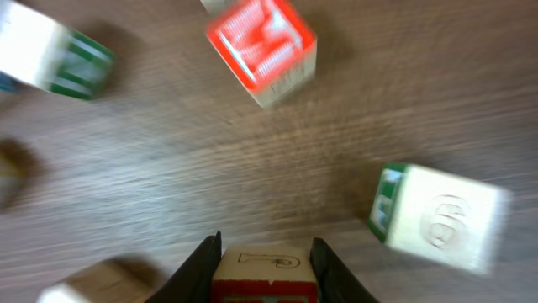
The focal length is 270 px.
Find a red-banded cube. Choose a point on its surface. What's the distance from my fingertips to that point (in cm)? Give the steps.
Where the fingertips would meet: pixel (265, 251), depth ≈ 9.5 cm
Red-banded cube: pixel (267, 268), depth ≈ 7.4 cm
Ahead = object depth − fingertip depth = 7.4 − 9.5 = -2.1 cm
Right of the fingertips ≈ 0.1 cm
Down from the fingertips ≈ -0.3 cm
Distance = √(ahead² + right² + down²) = √((-2.1)² + 0.1² + (-0.3)²) = 2.1 cm
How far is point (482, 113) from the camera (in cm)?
11.5
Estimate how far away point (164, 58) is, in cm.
13.7
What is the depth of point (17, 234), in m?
0.145
